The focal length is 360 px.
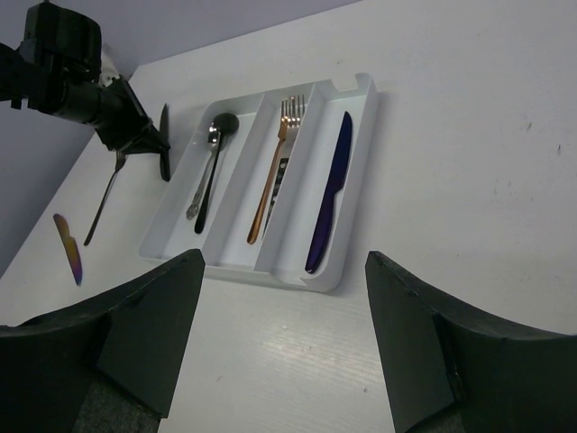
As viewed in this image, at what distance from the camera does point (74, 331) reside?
6.7 centimetres

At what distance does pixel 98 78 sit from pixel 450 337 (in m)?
0.522

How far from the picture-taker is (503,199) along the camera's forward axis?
309 millimetres

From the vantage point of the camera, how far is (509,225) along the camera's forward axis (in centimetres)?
29.6

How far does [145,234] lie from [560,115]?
474 mm

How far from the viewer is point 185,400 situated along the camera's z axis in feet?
1.140

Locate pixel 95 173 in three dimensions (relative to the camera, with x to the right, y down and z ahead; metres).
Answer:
(-0.390, -0.078, 0.679)

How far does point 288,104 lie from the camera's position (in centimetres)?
49.0

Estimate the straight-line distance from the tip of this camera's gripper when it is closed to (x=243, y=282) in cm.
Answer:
25.1

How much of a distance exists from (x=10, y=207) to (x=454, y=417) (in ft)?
2.821

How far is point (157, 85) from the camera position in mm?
762

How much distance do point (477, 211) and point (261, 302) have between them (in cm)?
22.5

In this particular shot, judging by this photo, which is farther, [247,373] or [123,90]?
[123,90]

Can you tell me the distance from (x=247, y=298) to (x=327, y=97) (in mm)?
277

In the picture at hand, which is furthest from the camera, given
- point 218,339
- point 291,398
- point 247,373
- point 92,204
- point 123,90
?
point 92,204

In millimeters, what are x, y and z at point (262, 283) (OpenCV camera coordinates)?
(-36, 74, 375)

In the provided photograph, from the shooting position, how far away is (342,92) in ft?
1.509

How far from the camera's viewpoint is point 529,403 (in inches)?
1.99

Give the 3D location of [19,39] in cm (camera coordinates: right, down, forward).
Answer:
(-55.5, -35.0, 70.2)

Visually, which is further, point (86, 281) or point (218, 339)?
point (86, 281)

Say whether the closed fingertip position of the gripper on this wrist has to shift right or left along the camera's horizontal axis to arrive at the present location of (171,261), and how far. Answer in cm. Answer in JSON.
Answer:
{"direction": "left", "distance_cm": 3.9}

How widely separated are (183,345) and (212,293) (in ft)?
0.926

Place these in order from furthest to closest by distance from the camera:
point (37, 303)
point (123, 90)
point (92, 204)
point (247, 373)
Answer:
point (92, 204), point (37, 303), point (123, 90), point (247, 373)

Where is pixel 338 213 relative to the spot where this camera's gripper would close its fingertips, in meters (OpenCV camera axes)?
(0.047, -0.020, 0.196)

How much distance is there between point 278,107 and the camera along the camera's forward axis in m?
0.511

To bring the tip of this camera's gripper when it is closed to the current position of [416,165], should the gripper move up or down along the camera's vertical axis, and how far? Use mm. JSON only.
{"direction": "up", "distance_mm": 69}

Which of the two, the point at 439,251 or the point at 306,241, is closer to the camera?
the point at 439,251
